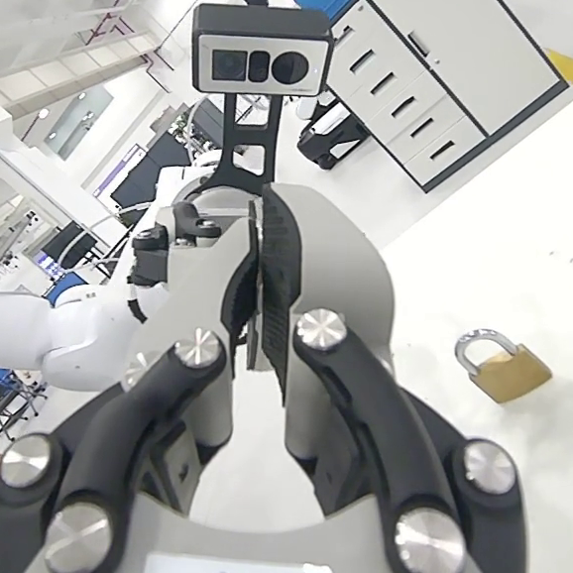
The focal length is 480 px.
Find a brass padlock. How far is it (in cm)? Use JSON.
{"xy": [517, 371], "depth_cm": 32.0}
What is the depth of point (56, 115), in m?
5.66
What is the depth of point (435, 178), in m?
2.13
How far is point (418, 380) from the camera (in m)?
0.42
